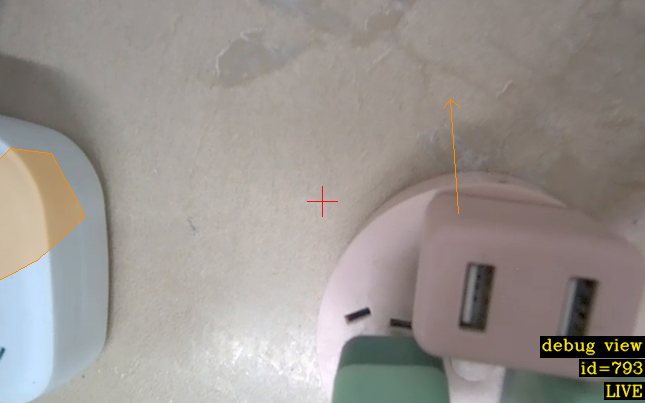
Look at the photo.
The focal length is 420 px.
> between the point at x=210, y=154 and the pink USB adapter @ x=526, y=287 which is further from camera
the point at x=210, y=154
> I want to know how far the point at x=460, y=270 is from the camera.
approximately 7.3 centimeters
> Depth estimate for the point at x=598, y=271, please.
approximately 6.6 centimeters
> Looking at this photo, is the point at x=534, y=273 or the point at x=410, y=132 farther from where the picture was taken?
the point at x=410, y=132
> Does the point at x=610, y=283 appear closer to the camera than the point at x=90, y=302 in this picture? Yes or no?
yes
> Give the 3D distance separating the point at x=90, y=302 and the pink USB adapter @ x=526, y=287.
approximately 16.4 centimeters
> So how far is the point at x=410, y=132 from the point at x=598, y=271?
approximately 8.7 centimeters
